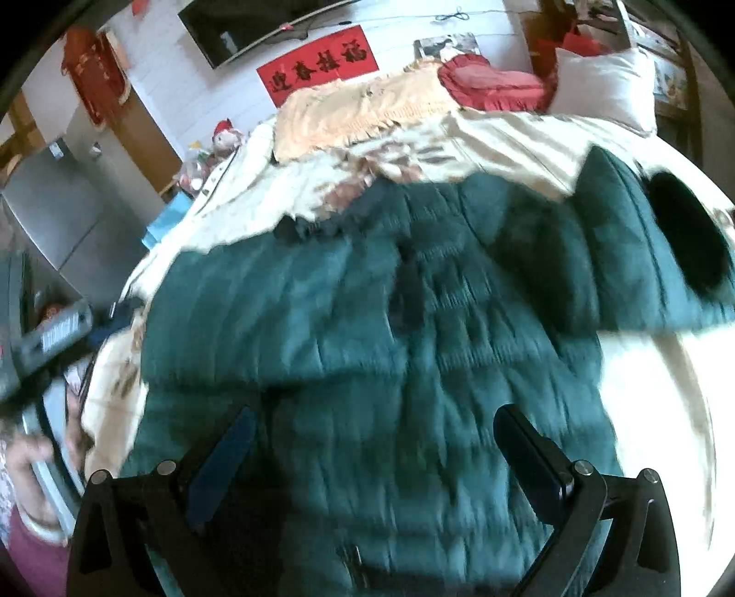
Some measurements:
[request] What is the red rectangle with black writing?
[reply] It is a sign with Chinese characters on it.
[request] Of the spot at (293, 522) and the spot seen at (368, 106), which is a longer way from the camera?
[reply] the spot seen at (368, 106)
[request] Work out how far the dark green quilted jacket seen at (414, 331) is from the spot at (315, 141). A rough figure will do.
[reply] approx. 900 millimetres
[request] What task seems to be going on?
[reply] Folding a garment
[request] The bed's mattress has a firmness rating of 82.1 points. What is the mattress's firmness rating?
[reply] 82.1 points
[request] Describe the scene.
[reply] A dark green quilted jacket lies on a bed with a cream patterned cover, with one sleeve folded across it and the other stretched out to the right. Black gripper jaws reach in from the bottom, and a hand holding another device is at the left edge. Pillows, a red sign with Chinese characters and a white brick wall are in the background.
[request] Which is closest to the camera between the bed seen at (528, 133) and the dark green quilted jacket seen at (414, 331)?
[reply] the dark green quilted jacket
